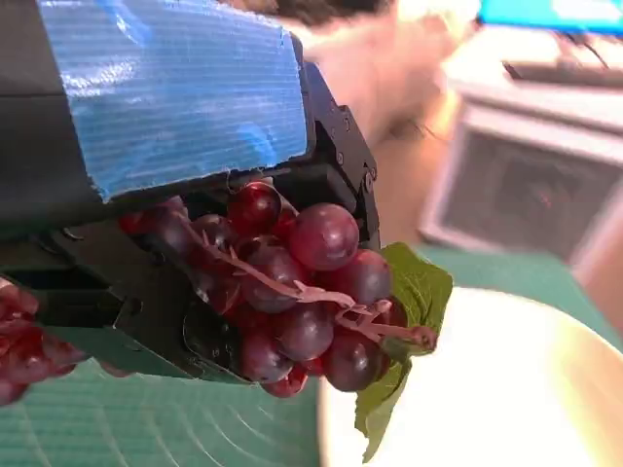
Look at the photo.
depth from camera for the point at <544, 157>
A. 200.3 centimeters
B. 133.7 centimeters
B.
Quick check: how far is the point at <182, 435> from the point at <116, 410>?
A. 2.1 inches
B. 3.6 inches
A.
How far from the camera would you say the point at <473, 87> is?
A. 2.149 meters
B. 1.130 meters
B.
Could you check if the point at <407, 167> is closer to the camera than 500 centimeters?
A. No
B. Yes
B.
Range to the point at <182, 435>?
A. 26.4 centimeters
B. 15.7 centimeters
A.
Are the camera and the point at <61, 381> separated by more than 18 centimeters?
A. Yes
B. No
A.
